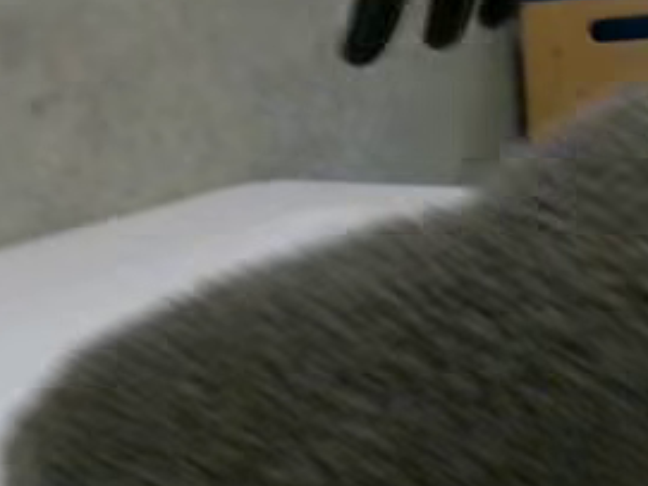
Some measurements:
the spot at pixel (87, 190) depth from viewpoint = 78 cm.
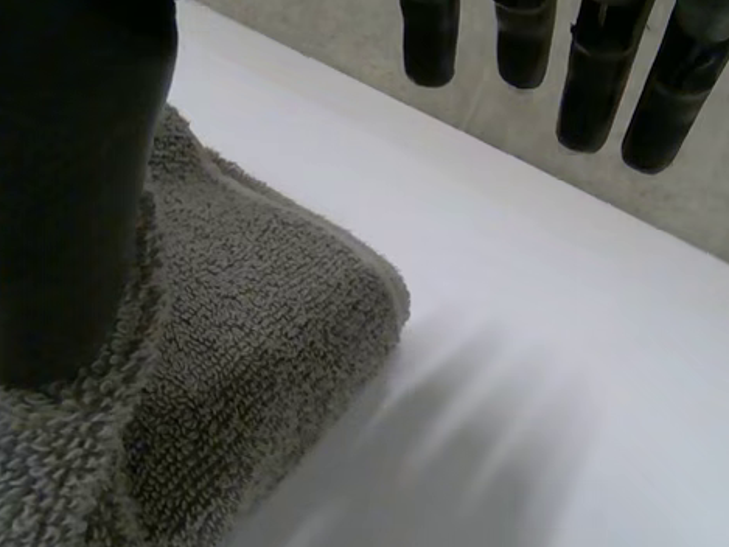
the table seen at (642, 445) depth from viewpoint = 28 cm.
